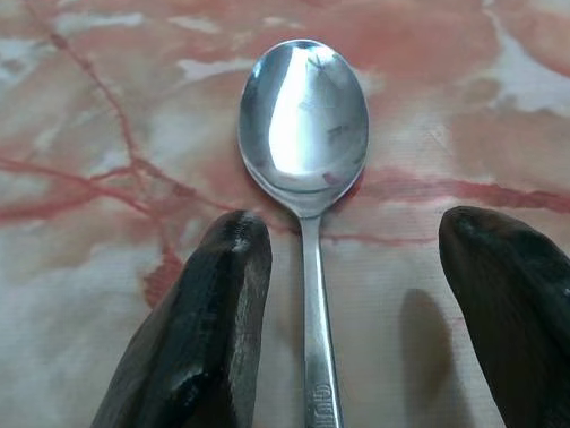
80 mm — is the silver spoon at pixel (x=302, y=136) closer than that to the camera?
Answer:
nope
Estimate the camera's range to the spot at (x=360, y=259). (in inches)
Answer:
4.9 in
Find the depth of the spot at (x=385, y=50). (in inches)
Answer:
6.7 in
